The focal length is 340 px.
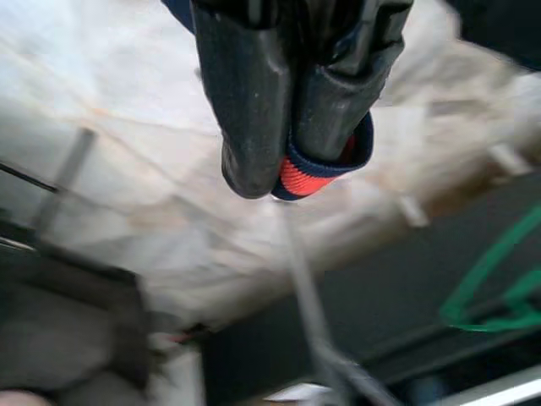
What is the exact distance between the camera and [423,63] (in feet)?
2.960

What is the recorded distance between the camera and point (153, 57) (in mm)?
815

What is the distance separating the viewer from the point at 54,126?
87.5 cm

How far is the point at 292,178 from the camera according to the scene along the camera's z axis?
0.250 feet

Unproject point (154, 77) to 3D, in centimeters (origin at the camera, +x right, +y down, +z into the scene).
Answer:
(-29.2, -32.2, 84.3)

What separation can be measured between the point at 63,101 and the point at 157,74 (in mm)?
246

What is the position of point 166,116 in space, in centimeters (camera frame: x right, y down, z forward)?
(-28.3, -24.3, 91.0)

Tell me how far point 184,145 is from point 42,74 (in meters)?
0.370

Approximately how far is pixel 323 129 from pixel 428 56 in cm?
99.7

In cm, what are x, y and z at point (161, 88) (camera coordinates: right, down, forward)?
(-28.1, -30.1, 86.1)

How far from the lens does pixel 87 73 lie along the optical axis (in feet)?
2.672

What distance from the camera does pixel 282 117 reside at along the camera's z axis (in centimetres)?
6.1

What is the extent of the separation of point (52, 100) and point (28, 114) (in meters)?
0.077

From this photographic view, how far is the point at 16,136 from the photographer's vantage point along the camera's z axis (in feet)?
2.862

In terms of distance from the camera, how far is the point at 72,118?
2.859 ft

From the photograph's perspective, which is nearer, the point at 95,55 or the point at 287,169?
the point at 287,169

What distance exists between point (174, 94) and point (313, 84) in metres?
0.899

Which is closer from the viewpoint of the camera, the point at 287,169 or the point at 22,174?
the point at 287,169

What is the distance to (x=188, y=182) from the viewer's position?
108.2cm

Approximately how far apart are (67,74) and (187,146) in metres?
0.335

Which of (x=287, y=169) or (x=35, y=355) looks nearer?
(x=287, y=169)
